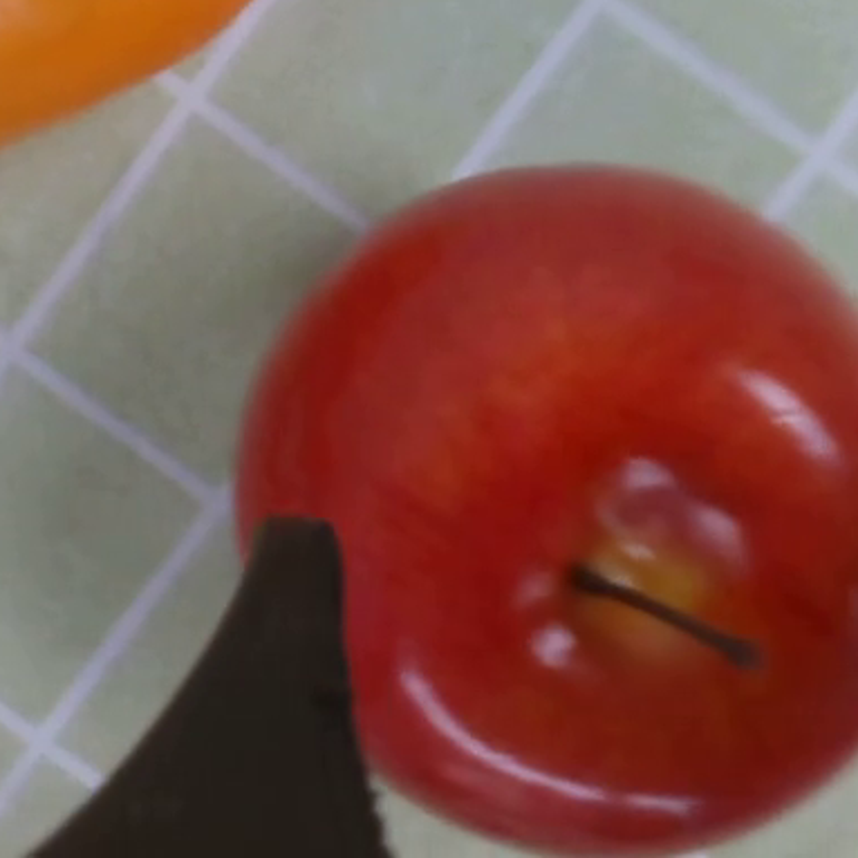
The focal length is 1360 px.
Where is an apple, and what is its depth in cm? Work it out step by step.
Location: (594, 431)
Endpoints: (416, 202), (780, 811)
Span in the image = sqrt((780 - 416)^2 + (811 - 202)^2) = 709 px
Real span: about 8.1 cm
Depth = focal length * real span / span in the image = 1360 * 8.1 / 709 = 15.5 cm
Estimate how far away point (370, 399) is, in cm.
15.4
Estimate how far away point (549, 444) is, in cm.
15.0
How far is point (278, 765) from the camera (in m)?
0.073
